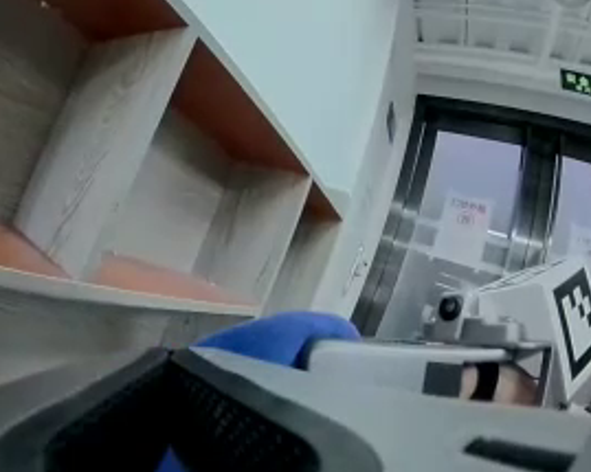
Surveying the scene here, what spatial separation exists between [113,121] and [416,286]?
240.9cm

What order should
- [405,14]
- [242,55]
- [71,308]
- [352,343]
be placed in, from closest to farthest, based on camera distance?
1. [352,343]
2. [71,308]
3. [242,55]
4. [405,14]

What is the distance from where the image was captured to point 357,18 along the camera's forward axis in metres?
0.93

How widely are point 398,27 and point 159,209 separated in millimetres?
1739

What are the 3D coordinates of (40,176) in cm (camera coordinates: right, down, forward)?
(-21.7, -4.9, 22.7)

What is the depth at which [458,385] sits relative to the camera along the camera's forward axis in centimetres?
15.5

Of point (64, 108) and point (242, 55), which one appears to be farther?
point (242, 55)

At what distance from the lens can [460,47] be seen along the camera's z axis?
2120 millimetres

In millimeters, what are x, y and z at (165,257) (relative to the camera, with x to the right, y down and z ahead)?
(-183, 35, 454)

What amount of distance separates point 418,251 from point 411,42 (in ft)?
4.47

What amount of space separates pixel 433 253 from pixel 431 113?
1.03 meters

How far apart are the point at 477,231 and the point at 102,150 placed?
8.307ft

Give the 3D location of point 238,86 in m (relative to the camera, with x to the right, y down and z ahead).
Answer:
(-0.047, -0.140, 0.292)

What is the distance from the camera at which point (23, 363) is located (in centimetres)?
28.7

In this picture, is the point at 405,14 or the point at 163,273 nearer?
the point at 163,273

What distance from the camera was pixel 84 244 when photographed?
19.1cm

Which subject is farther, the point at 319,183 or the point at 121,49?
the point at 319,183

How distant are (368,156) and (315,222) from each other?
93.0cm

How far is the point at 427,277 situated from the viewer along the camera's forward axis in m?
2.37

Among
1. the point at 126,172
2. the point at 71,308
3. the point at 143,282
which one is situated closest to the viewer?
the point at 126,172

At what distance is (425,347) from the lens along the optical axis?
0.17 meters

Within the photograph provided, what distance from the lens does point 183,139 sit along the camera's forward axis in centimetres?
41.5

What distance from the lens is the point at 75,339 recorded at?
0.35 m
